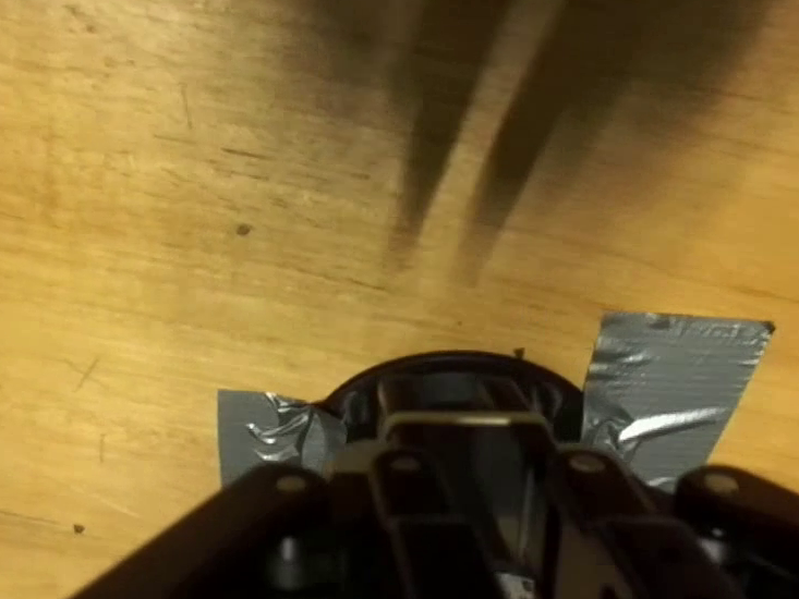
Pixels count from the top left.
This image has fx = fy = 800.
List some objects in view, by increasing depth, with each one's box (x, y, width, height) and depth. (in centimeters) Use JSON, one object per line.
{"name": "silver duct tape strip", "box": [582, 313, 192, 173], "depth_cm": 25.5}
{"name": "silver duct tape strip", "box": [217, 390, 130, 95], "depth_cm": 28.1}

